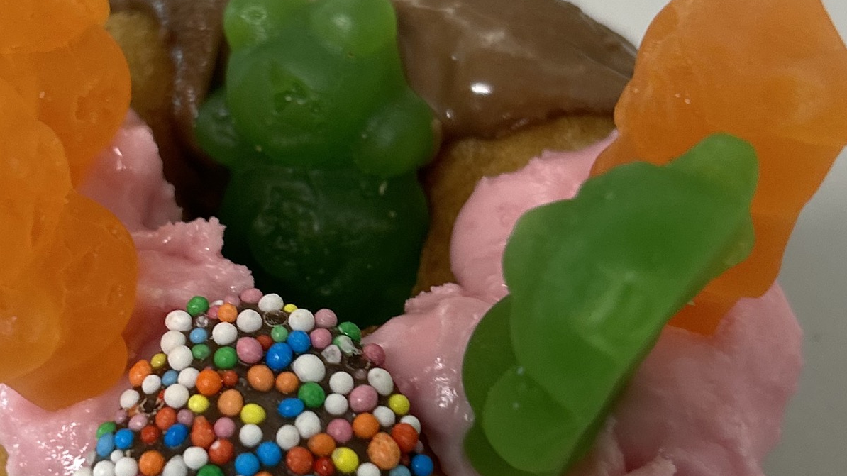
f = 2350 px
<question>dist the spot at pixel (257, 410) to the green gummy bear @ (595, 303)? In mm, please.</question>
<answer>Roughly 32 mm.</answer>
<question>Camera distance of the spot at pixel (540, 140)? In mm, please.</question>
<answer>Roughly 189 mm.</answer>
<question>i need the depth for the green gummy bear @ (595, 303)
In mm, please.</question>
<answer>Roughly 140 mm.</answer>
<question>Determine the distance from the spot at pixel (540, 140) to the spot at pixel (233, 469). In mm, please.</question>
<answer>Roughly 43 mm.</answer>
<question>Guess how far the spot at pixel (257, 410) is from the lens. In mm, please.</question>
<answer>Roughly 164 mm.</answer>
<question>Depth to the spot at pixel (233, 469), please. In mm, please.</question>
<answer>Roughly 164 mm.</answer>
